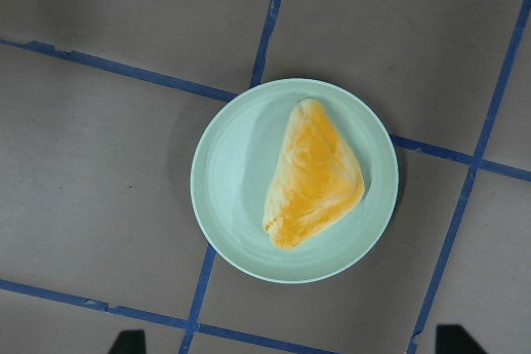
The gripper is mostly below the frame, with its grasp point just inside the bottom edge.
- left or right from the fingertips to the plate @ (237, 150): Left
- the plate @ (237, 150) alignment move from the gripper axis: Left: 2.8 centimeters, up: 4.4 centimeters
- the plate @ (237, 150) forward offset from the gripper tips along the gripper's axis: 30.9 centimeters
